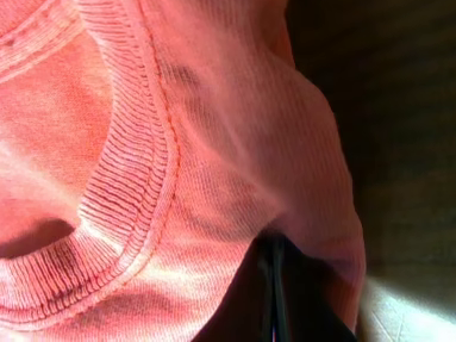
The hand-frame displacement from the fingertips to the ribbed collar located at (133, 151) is 1.5 inches to the left, 0.8 inches up and 0.9 inches forward.
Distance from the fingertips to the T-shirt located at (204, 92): 1.8 inches.
